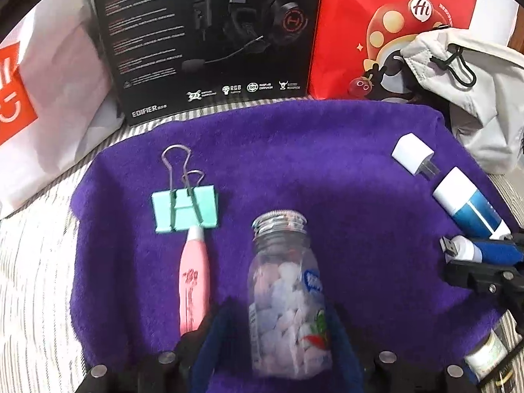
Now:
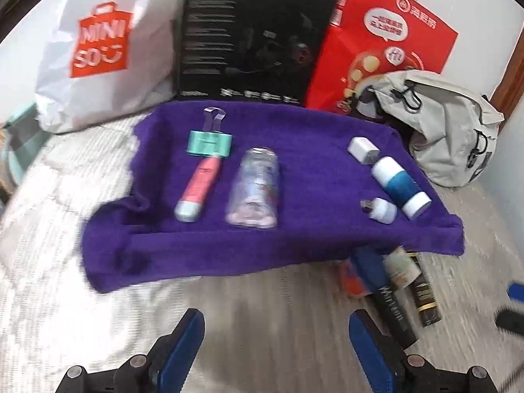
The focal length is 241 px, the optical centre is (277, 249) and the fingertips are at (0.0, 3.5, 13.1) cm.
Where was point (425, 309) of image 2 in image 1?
[503, 383]
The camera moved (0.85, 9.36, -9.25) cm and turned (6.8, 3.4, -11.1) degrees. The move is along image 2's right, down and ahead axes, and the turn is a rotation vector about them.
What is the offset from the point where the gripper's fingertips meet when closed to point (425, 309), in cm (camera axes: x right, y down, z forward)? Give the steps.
Match in image 1: (503, 383)
Lens distortion: too large to triangulate
Depth by eye ≈ 18.8 cm
Right of the camera ≈ 13.8 cm
Down from the camera ≈ 5.6 cm
Offset = (right, down, depth) - fingertips = (13.8, 5.6, 18.8) - (0.0, 3.5, 13.1) = (13.8, 2.1, 5.7) cm
Between the fingers? no
